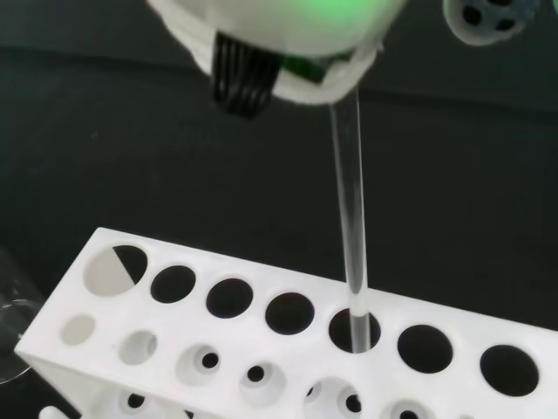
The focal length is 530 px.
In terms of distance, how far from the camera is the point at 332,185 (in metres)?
0.39

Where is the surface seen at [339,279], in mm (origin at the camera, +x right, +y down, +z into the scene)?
(37, 44, 338)

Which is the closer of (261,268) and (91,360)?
(91,360)

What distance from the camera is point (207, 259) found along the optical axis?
0.828ft

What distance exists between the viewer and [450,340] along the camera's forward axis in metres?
0.21

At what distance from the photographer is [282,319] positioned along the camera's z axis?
1.024 feet

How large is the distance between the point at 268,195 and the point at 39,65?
30.4 cm

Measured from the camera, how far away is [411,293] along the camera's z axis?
32.5 centimetres

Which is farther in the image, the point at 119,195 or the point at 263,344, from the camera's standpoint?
the point at 119,195

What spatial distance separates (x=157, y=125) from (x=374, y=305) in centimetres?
29.5

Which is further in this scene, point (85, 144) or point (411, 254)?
point (85, 144)

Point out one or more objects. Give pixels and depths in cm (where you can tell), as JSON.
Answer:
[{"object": "white test tube rack", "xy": [261, 340], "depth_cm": 22.2}, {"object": "glass rod", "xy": [350, 200]}]

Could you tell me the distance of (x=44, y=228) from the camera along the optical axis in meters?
0.40

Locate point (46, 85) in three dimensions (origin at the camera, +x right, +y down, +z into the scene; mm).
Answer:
(-223, -118, 512)

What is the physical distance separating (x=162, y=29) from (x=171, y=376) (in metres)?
0.43

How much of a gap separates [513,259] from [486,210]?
4.0 centimetres

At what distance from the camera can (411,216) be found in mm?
363

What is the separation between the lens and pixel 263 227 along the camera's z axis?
0.37m
